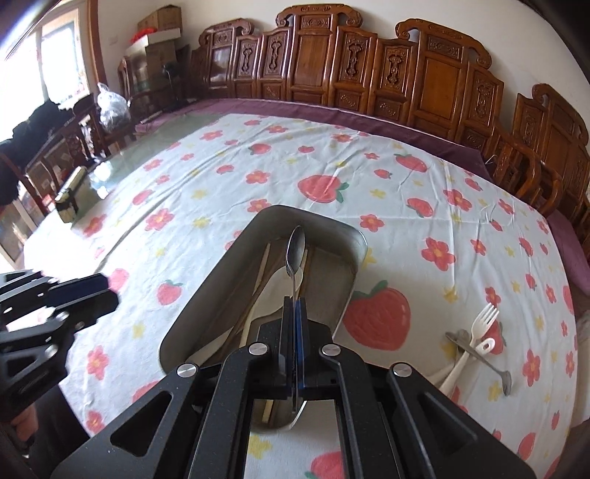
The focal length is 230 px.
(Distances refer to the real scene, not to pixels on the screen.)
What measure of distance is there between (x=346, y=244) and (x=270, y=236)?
3.62 inches

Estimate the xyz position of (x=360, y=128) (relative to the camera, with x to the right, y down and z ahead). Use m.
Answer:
(0.286, -0.514, 0.842)

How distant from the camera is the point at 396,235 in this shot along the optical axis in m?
0.296

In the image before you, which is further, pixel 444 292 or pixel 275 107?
pixel 275 107

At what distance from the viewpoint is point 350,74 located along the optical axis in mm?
911

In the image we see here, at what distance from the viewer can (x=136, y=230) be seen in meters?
0.312

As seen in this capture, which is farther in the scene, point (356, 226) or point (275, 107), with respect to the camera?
point (275, 107)

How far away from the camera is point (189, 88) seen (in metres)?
1.353

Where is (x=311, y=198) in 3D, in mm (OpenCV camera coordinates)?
(27, -79, 348)

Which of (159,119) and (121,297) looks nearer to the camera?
(121,297)

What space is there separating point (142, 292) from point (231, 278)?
13.0cm

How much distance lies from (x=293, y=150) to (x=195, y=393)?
474mm

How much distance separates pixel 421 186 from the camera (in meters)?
0.377

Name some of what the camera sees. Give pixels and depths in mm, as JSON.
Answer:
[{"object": "metal tray", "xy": [207, 295], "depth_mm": 198}, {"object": "white plastic fork", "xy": [479, 324], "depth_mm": 201}, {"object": "metal spoon", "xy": [296, 254], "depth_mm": 149}, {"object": "flowered tablecloth", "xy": [424, 221], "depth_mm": 314}]

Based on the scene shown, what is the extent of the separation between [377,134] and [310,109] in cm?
40.3

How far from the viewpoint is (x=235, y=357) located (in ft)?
0.240

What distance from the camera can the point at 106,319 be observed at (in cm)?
21.1

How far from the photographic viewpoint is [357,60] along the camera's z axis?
2.782 ft
